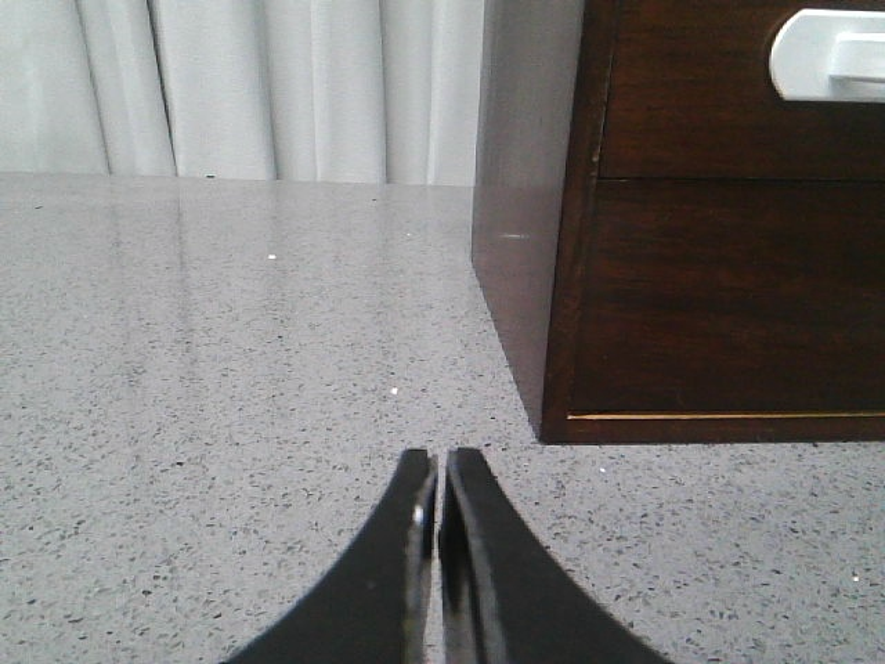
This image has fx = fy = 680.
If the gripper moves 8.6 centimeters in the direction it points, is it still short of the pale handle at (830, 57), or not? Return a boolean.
True
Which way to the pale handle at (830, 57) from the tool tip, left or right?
Right, no doubt.
